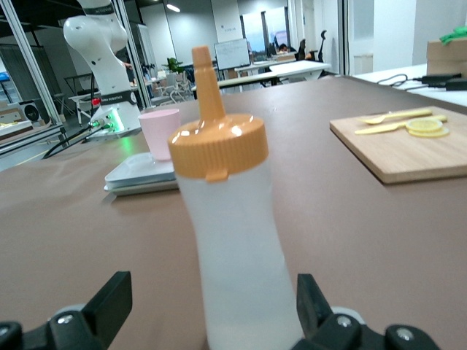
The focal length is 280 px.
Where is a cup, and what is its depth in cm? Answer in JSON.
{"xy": [159, 123], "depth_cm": 48.9}
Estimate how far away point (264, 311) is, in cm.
16.1
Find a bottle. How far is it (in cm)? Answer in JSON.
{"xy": [217, 151], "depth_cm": 12.8}
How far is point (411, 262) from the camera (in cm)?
24.2
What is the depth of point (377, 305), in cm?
21.0
